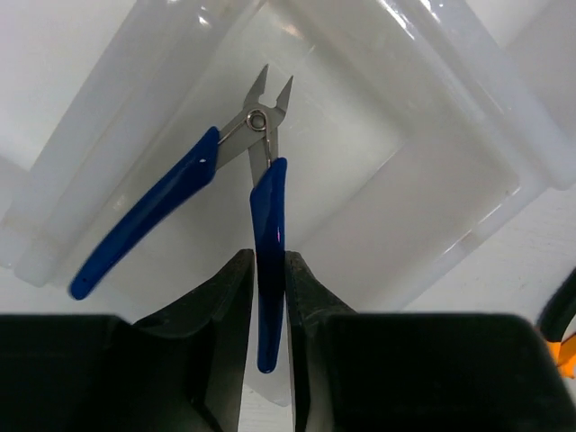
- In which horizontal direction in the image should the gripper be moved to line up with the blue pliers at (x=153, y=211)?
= left
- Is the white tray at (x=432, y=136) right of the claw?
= yes
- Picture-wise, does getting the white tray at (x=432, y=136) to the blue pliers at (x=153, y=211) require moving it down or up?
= down
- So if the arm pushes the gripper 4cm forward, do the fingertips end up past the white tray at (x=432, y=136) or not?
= no
